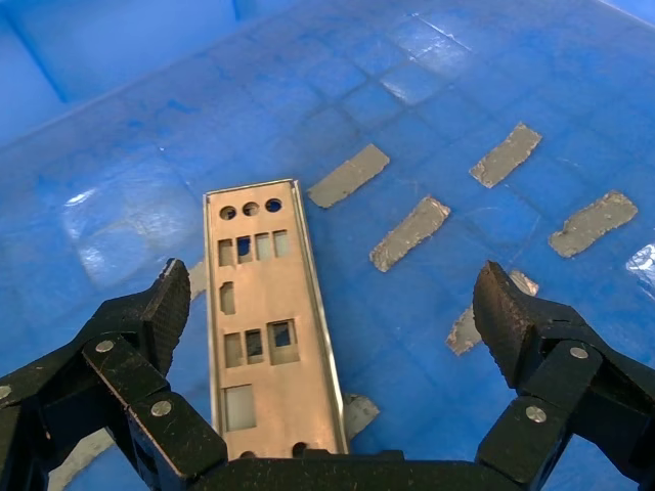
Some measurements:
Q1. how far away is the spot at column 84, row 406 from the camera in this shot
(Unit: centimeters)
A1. 9.9 centimeters

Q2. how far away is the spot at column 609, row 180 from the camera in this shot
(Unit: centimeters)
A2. 22.2 centimeters

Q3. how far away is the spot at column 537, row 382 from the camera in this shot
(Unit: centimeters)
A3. 9.7 centimeters

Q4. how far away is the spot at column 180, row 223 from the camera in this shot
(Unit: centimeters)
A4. 22.2 centimeters

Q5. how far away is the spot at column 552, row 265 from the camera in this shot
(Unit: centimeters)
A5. 19.8 centimeters

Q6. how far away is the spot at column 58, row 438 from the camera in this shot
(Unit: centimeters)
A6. 9.7 centimeters

